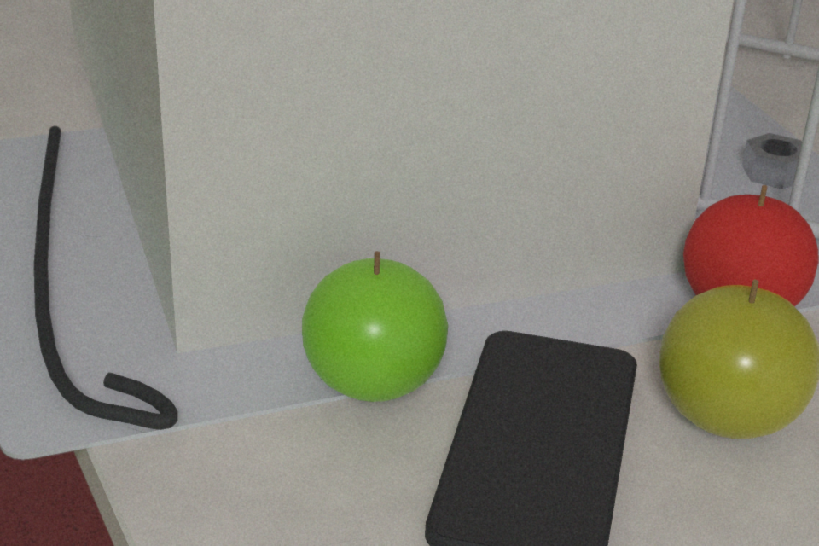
Query: does the spot at (639, 182) sit closer to the lens than the spot at (331, 473) does
Result: nope
Query: Find the distance between the nut located at (771, 159) and the phone located at (536, 446).
Result: About 0.288 m.
Query: Estimate how far from the lens the phone located at (536, 446) is.
Result: Its depth is about 0.560 m.
Query: What's the range from the camera to the nut located at (771, 159)?
Result: That's 0.765 m.
Query: Can you tell how far the spot at (212, 207) is from the camera?
Result: Depth: 0.584 m.
Query: How far is the spot at (534, 90) to the spot at (505, 392)?
Result: roughly 0.135 m
Query: So how far away from us is the spot at (534, 90) in this picture?
Result: The depth is 0.606 m.
